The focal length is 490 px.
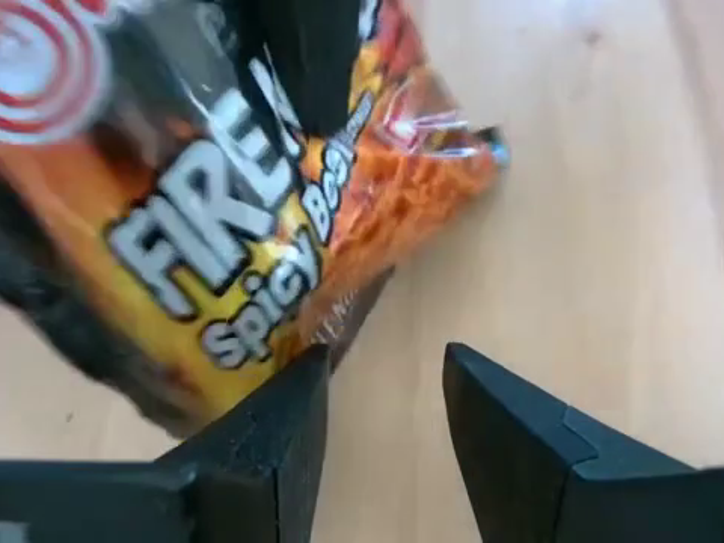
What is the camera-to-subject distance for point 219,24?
0.273ft

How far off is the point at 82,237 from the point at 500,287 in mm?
118

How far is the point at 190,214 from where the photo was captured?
0.270 ft

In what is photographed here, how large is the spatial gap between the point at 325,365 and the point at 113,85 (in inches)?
2.33

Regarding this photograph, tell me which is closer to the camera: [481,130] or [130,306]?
[130,306]

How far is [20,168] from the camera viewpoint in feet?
0.221

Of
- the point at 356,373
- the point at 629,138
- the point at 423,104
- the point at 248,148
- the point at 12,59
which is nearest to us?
the point at 12,59

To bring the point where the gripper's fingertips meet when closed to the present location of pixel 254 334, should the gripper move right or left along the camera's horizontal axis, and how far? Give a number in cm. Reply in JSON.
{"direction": "left", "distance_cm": 2.6}

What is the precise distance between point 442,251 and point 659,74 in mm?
109

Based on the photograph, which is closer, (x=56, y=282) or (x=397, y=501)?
(x=56, y=282)

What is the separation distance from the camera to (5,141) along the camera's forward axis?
6.6 cm

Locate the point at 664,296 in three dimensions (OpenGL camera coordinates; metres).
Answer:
(0.091, -0.008, -0.150)

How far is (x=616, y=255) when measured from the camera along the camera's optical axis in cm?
15.6

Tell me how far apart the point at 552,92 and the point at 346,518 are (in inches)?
6.31

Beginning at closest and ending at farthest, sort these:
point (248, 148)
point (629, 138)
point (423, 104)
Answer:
point (248, 148), point (423, 104), point (629, 138)

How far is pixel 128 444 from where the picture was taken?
138mm

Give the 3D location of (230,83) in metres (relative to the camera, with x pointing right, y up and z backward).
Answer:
(-0.023, 0.033, -0.085)

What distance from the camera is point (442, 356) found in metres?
0.146

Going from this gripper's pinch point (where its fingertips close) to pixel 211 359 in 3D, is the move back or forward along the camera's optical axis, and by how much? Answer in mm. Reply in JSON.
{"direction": "back", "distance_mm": 20}

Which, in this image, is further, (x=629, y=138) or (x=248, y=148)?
(x=629, y=138)

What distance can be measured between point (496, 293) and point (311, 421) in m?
0.091

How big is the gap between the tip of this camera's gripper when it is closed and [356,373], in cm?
3.7

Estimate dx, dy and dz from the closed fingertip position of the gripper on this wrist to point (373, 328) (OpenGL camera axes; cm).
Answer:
(-0.2, 0.3, -4.0)

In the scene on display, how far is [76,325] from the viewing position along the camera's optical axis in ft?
0.263

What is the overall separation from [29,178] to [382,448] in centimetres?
10.7

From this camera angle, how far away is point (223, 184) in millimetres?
85

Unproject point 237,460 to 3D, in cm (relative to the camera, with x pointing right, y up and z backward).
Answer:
(-1.5, -2.3, -5.8)
